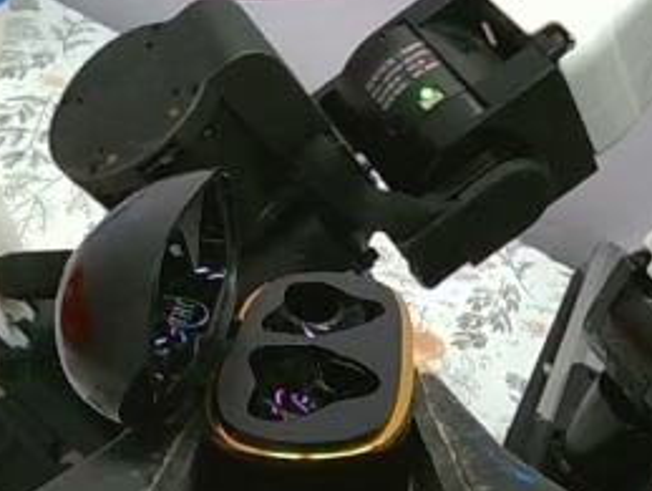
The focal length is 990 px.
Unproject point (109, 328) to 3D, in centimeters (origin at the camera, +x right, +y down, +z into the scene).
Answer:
(-2.5, 1.0, 11.3)

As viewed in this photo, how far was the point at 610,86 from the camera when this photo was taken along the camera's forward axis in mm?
329

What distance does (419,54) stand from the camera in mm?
336

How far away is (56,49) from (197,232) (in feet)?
2.359

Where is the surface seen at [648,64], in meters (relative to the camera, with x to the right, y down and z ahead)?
(0.108, -0.061, 0.333)

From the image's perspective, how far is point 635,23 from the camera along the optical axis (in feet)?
1.050

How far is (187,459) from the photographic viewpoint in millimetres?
104

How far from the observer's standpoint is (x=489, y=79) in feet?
1.047

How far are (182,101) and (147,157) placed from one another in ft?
0.061

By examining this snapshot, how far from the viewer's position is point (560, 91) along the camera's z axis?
317 millimetres

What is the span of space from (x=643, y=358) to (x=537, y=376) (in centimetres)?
15.4

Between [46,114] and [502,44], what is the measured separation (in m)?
0.464

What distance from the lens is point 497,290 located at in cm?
72.4

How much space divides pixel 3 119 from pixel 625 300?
435 mm

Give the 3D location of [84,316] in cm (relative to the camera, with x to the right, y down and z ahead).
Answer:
(-2.8, 0.8, 11.5)

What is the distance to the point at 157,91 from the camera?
284mm

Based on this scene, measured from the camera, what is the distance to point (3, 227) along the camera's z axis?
34.2 cm
